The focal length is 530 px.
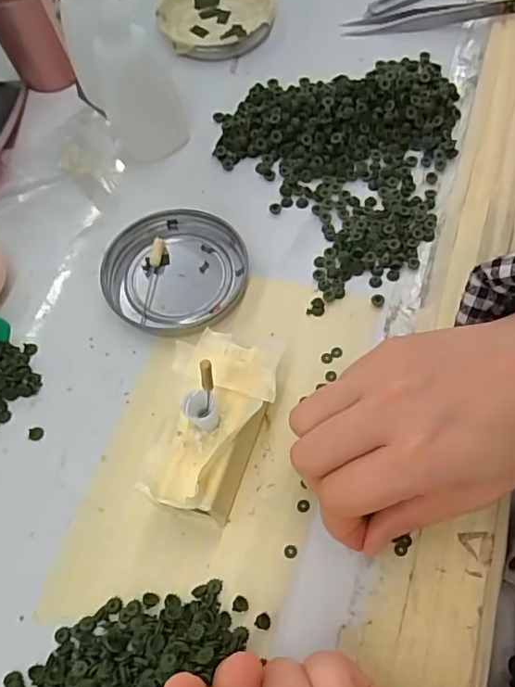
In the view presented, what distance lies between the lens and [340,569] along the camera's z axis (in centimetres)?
22.7

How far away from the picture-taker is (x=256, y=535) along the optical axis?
241 mm

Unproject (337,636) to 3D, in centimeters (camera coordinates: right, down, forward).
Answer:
(3.5, 12.9, 21.4)

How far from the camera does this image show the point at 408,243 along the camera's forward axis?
1.015 ft

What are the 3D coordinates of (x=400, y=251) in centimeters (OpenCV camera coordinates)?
(8.2, -5.1, 30.7)

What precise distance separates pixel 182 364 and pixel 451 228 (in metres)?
0.174

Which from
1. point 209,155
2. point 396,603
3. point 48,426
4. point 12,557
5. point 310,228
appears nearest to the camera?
point 396,603

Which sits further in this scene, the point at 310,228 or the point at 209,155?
the point at 209,155

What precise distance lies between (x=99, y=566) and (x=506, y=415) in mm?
192

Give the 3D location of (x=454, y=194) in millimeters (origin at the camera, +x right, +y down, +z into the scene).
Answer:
(118, -87, 323)

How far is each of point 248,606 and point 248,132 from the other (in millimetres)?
283

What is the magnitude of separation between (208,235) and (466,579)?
237 millimetres

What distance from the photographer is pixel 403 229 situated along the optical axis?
314 mm

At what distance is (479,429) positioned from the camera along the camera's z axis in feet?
0.602

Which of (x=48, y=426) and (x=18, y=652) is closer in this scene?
(x=18, y=652)

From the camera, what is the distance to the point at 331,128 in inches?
13.64

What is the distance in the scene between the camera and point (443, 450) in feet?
0.594

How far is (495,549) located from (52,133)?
0.352 metres

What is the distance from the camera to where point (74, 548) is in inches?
9.92

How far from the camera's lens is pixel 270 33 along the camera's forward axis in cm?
42.4

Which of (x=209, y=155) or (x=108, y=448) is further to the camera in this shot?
(x=209, y=155)

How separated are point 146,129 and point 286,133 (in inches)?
3.26

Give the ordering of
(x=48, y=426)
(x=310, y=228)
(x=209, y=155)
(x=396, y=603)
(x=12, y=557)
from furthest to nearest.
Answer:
(x=209, y=155)
(x=310, y=228)
(x=48, y=426)
(x=12, y=557)
(x=396, y=603)
